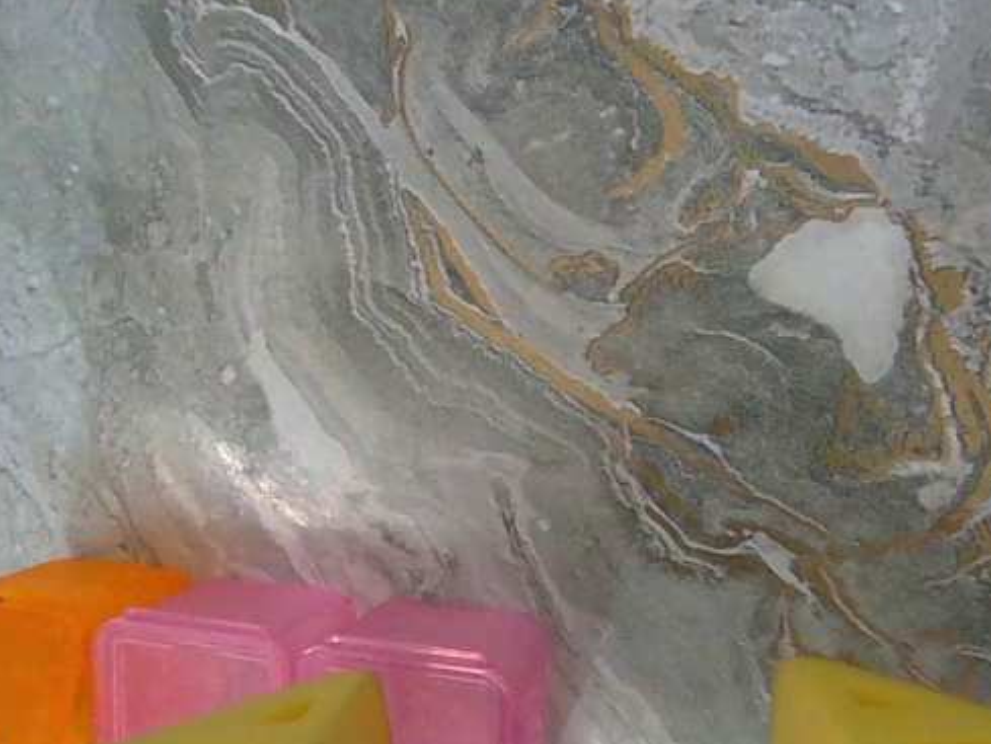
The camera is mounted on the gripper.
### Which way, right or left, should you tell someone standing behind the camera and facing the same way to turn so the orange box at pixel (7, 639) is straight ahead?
Left

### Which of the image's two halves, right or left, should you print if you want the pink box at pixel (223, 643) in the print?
Left

